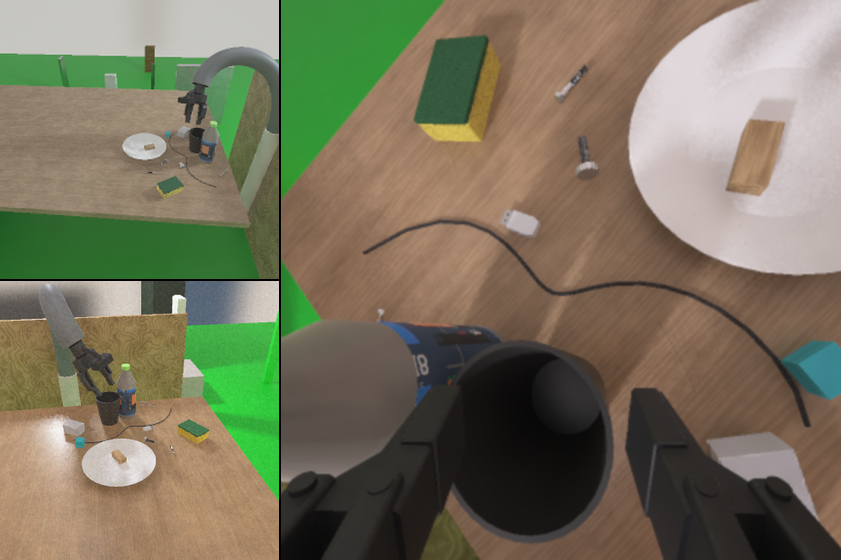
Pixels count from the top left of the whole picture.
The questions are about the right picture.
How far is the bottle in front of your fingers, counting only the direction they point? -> About 0.011 m
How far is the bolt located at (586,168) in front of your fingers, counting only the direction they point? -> About 0.178 m
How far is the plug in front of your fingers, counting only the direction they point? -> About 0.186 m
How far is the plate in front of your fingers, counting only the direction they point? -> About 0.148 m
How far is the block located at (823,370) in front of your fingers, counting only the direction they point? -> About 0.073 m
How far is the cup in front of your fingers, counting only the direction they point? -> About 0.090 m
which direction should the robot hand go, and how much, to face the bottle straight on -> Left: 0.081 m and up: 0.001 m
